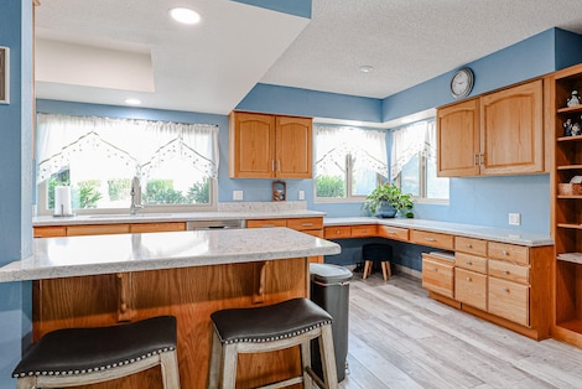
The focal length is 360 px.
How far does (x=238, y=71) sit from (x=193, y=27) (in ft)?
2.54

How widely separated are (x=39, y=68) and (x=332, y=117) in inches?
124

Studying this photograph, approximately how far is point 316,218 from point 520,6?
2879 millimetres

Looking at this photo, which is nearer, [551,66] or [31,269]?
[31,269]

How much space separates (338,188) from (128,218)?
280cm

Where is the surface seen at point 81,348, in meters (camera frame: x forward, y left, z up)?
(1.40, 0.76, -0.56)

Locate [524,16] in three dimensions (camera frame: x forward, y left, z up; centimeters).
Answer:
(254, -180, 137)

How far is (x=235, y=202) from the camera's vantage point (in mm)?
4679

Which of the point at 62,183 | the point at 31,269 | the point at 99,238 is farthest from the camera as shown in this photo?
the point at 62,183

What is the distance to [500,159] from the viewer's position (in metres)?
3.21

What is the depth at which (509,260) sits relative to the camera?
9.42ft

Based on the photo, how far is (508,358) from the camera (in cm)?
247

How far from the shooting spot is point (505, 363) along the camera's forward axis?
240cm

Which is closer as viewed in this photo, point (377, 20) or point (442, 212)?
point (377, 20)

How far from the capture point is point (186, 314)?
1.86m

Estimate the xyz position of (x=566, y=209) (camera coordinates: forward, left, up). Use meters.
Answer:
(2.83, -2.36, -0.13)

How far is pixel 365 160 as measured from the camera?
533cm

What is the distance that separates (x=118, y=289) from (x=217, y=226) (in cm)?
231

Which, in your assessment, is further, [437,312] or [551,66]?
[437,312]

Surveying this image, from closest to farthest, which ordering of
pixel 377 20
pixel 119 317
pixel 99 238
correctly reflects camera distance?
pixel 119 317 → pixel 99 238 → pixel 377 20

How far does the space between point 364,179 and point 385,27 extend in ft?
9.34

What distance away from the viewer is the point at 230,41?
2.35 meters

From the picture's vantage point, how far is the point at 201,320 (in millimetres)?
1882
